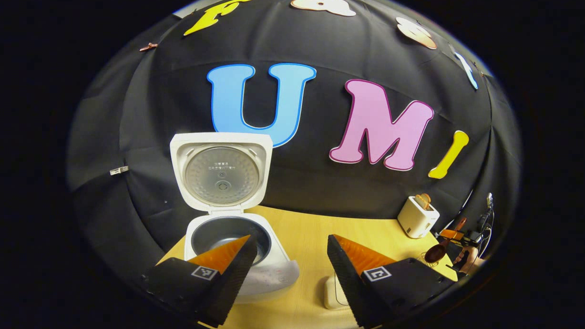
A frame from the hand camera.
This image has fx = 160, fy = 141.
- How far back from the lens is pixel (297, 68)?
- 13.7 inches
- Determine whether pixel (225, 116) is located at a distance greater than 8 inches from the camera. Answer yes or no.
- yes
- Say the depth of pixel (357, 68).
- 12.9 inches
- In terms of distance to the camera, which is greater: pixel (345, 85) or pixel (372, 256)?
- pixel (345, 85)
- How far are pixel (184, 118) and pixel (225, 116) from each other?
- 7.6 inches
